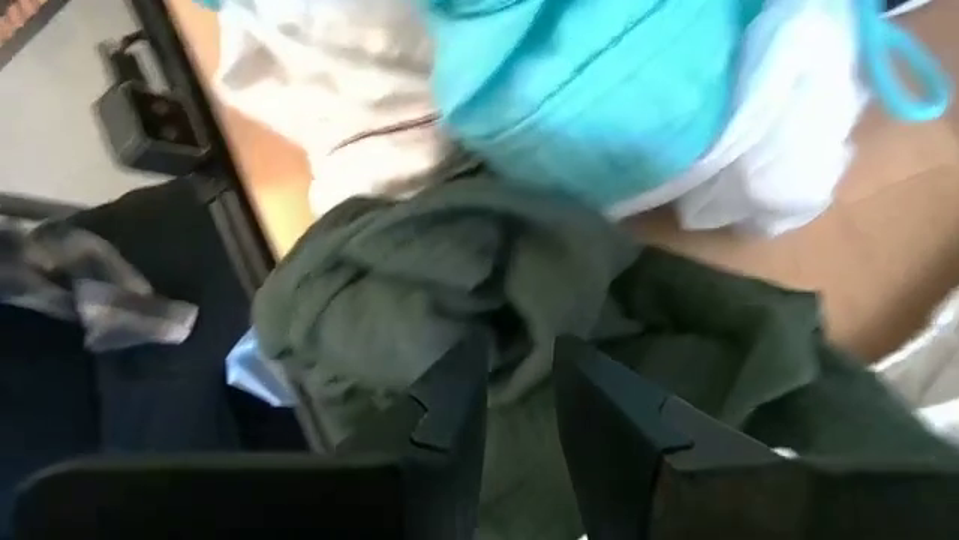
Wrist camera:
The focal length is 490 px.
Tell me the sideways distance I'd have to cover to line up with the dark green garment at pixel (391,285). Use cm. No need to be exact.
left by 4 cm

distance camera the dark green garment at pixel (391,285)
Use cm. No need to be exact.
17 cm

